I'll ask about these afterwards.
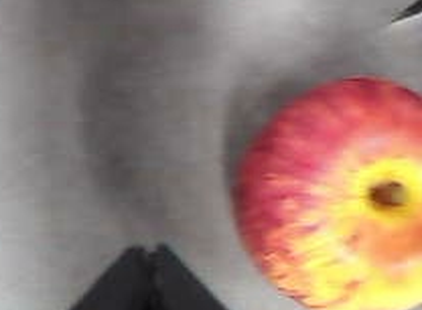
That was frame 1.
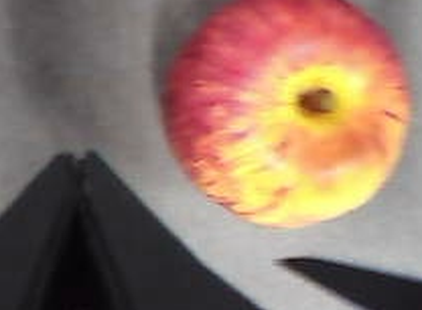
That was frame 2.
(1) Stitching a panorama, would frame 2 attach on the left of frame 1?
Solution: No.
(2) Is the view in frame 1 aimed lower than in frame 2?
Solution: No.
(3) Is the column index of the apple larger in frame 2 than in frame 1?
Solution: No.
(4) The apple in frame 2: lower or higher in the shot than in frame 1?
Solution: Higher.
